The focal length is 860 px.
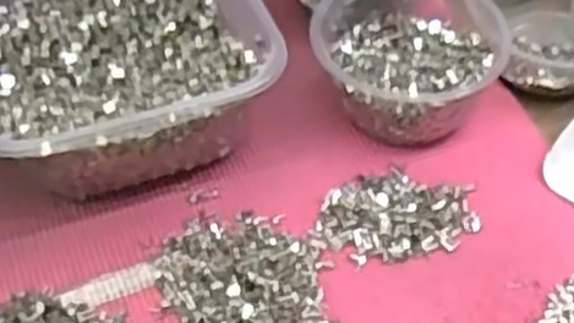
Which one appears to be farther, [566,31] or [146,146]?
[566,31]

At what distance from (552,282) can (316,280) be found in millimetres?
131

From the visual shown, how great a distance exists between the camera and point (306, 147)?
1.765ft

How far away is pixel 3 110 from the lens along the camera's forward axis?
492mm

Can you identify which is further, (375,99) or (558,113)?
(558,113)

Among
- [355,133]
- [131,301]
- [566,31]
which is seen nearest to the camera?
[131,301]

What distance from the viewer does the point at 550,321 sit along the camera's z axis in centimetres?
44.0

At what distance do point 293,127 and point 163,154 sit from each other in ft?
0.30

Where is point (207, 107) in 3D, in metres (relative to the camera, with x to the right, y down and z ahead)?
(-0.042, -0.029, 0.483)

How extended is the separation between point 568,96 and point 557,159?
65 millimetres

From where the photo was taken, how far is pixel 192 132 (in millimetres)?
486

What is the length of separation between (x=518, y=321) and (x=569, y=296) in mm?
33

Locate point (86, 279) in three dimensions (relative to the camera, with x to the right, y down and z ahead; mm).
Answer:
(-106, 64, 475)

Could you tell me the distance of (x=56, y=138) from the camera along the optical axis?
0.47m

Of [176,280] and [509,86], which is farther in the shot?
[509,86]

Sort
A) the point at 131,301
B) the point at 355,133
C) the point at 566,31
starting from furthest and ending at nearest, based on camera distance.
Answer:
1. the point at 566,31
2. the point at 355,133
3. the point at 131,301

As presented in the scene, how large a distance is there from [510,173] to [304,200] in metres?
0.13

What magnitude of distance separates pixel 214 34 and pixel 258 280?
163 millimetres

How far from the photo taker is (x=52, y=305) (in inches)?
17.94

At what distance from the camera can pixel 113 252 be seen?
0.49 m

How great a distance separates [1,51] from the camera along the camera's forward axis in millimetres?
539

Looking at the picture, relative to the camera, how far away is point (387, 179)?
0.51 meters

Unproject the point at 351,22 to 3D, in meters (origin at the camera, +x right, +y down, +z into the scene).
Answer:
(0.043, -0.089, 0.561)
